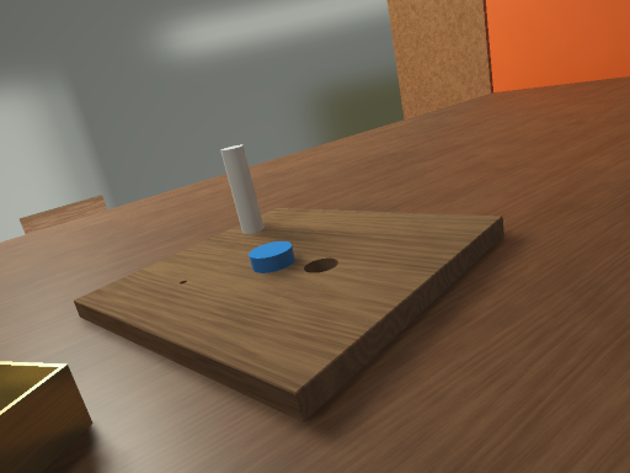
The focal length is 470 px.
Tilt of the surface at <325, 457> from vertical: 90 deg
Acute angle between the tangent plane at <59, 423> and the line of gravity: 0 deg
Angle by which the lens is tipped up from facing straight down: 72 deg
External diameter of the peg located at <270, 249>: 2.5 cm
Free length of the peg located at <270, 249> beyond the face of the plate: 0.9 cm
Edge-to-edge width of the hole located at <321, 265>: 1.9 cm
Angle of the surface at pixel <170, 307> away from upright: 90 deg
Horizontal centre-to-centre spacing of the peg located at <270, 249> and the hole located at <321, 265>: 3.2 cm
